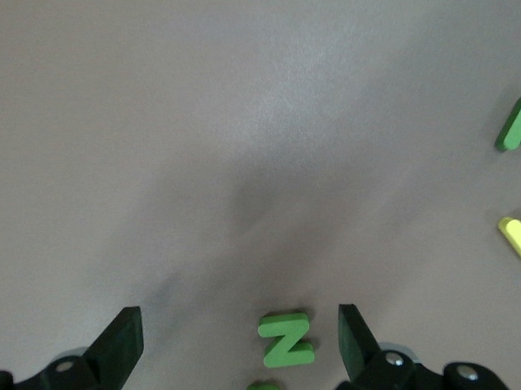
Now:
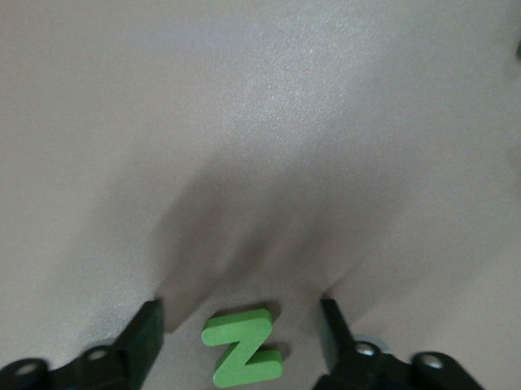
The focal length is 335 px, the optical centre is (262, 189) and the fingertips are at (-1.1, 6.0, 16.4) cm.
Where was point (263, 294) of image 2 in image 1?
[303, 302]
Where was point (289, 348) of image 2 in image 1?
[319, 341]
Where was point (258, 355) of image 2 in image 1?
[297, 346]
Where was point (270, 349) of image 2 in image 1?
[305, 342]
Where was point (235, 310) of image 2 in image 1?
[282, 312]
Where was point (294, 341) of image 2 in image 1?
[322, 336]
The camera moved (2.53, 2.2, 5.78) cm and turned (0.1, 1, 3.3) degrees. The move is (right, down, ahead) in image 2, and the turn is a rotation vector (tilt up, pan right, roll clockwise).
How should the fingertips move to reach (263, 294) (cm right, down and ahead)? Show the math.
Match in image 1: (303, 302)
Lens distortion: small
Corrected for the turn = (303, 302) rotated by (-0.1, -1, -3.3) degrees = (304, 300)
Shift in x = 304 - 263 = 41 px
Pixels from centre = 304 - 262 = 42 px
Depth = (focal length * move right - pixels from centre * move ahead) / shift = (335 * 2.53 - 42 * 5.78) / 41 = (847.55 - 242.76) / 41 = 604.79 / 41 = 14.8 cm
Right of the camera = (x - centre x) * depth / focal length = (263 - 262) * 14.8 / 335 = 0.0 cm
Down from the camera = (y - centre y) * depth / focal length = (294 - 189) * 14.8 / 335 = 4.6 cm
From the fingertips = (right, down, depth) - fingertips = (0.0, 4.6, 14.8) - (-1.1, 6.0, 16.4) = (1.1, -1.4, -1.6) cm
Is that point where the fingertips would close? maybe
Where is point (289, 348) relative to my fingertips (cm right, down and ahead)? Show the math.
Match in image 1: (319, 341)
Lens distortion: small
Corrected for the turn = (319, 341) rotated by (-0.1, -1, -3.3) degrees = (322, 338)
Shift in x = 322 - 289 = 33 px
Pixels from centre = 322 - 262 = 60 px
Depth = (focal length * move right - pixels from centre * move ahead) / shift = (335 * 2.53 - 60 * 5.78) / 33 = (847.55 - 346.8) / 33 = 500.75 / 33 = 15.2 cm
Right of the camera = (x - centre x) * depth / focal length = (289 - 262) * 15.2 / 335 = 1.2 cm
Down from the camera = (y - centre y) * depth / focal length = (348 - 189) * 15.2 / 335 = 7.2 cm
From the fingertips = (right, down, depth) - fingertips = (1.2, 7.2, 15.2) - (-1.1, 6.0, 16.4) = (2.3, 1.2, -1.2) cm
Is that point where the fingertips would close? maybe
